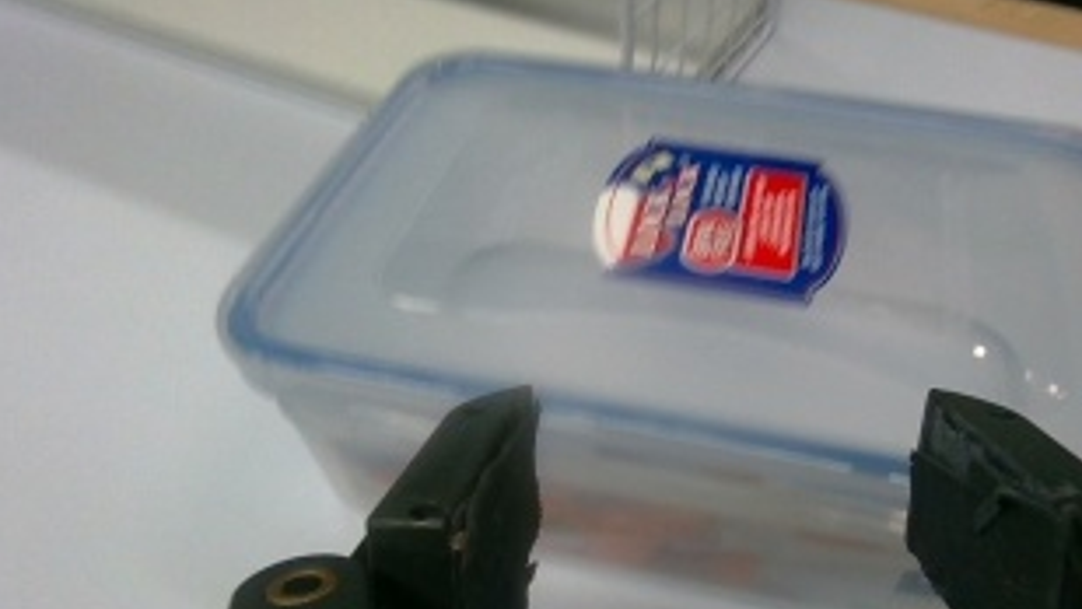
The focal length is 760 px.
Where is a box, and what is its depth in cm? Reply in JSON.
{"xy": [737, 260], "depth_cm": 15.6}
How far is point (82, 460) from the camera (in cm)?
20.7
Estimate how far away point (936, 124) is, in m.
0.20
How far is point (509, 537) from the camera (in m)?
0.09
